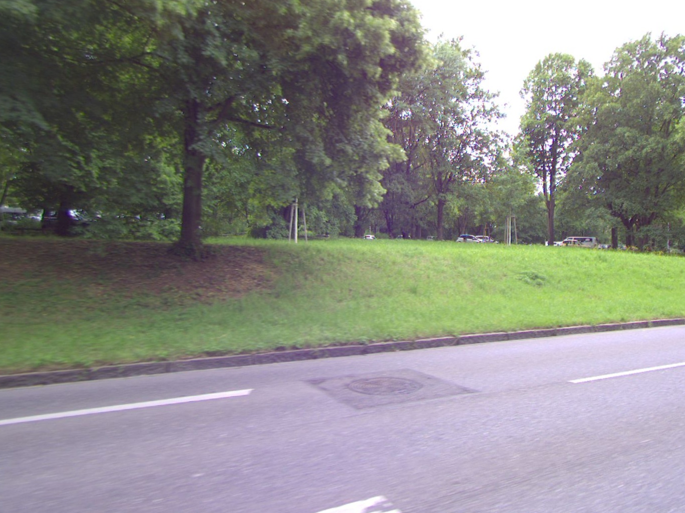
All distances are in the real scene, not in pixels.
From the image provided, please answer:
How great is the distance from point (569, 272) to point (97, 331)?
1498 centimetres

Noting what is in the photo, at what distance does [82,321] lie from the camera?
9120 mm

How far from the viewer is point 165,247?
1301cm

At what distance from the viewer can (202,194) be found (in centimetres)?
1307

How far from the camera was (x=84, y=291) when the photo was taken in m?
10.6

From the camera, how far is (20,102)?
343 inches

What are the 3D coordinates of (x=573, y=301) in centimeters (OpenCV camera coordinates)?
(632, 119, 1296)

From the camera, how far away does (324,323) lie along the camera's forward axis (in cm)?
934

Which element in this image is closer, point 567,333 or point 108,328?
point 108,328

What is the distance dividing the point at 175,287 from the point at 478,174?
126 ft

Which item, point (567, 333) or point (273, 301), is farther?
point (273, 301)

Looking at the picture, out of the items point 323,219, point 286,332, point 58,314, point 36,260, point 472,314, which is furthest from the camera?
point 323,219

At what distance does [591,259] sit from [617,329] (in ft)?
32.1

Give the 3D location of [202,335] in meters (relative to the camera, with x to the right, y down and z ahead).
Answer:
(-2.19, 1.20, 7.98)

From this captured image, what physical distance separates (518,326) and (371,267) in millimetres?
5327

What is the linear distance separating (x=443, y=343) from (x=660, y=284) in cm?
1270

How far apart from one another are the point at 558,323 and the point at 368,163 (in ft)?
17.9

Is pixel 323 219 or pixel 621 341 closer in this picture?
pixel 621 341

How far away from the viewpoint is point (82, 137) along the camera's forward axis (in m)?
11.6

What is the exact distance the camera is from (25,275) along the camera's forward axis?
1094 cm

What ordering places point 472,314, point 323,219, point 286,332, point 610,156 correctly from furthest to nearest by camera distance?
point 610,156
point 323,219
point 472,314
point 286,332

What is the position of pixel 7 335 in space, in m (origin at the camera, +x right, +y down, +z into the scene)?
(-5.24, 1.18, 8.16)

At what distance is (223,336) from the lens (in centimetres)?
792
